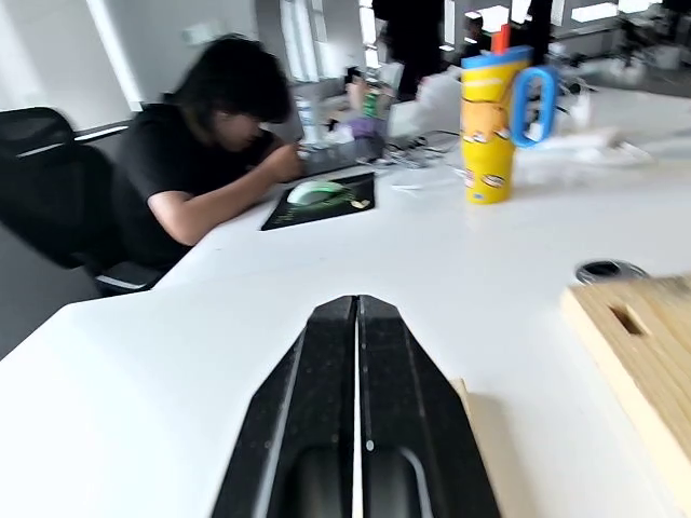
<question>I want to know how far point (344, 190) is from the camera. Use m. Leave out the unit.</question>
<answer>0.774</answer>
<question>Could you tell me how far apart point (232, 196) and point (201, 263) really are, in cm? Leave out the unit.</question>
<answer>26.1</answer>
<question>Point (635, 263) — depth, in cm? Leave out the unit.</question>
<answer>33.7</answer>
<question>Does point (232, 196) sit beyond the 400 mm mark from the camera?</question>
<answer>Yes</answer>
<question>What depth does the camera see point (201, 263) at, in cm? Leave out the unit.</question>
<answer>58.7</answer>
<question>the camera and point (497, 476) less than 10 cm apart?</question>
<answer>No</answer>
